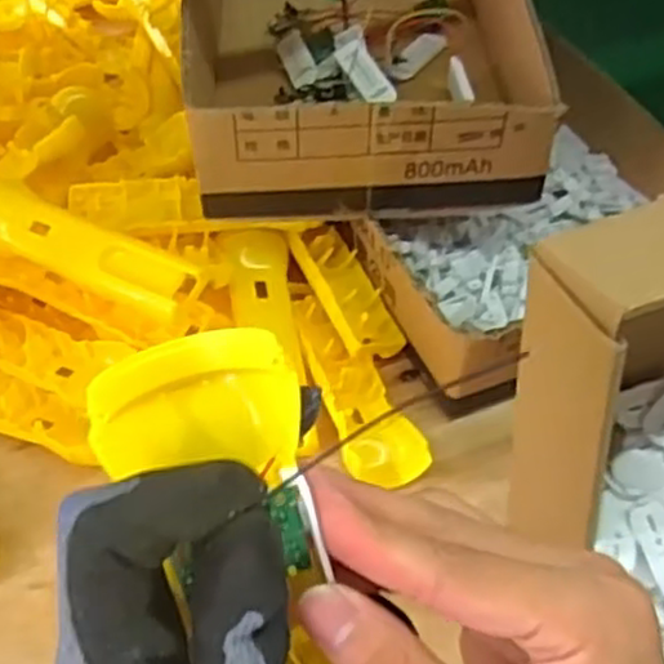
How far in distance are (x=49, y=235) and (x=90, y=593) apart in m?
0.39

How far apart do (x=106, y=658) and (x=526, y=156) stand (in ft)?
1.33

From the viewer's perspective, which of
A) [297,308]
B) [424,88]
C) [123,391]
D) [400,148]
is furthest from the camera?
[424,88]

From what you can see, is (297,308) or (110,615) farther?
(297,308)

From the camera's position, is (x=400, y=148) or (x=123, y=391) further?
(x=400, y=148)

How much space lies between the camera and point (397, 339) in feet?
1.88

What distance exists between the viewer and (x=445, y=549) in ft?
0.73

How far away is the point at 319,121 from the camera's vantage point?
19.56 inches

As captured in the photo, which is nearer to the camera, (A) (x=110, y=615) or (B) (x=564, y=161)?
(A) (x=110, y=615)

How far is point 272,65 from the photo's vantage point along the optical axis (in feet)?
2.16

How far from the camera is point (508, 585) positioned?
8.57 inches

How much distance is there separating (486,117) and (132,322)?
237mm

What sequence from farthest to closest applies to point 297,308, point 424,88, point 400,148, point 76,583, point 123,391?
point 424,88 → point 297,308 → point 400,148 → point 123,391 → point 76,583

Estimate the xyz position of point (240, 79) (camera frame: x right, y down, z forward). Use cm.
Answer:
(-6.7, -18.2, 64.7)

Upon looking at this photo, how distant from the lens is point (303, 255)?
589 millimetres

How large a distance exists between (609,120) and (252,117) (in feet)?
0.95

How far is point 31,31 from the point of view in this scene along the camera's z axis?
2.557ft

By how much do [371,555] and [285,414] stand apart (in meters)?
0.04

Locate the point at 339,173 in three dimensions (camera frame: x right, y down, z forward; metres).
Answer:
(0.004, -0.093, 0.528)

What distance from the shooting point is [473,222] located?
63.3cm

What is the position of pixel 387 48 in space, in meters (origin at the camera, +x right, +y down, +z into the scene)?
(0.037, -0.195, 0.626)

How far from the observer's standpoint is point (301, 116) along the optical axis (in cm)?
49.4
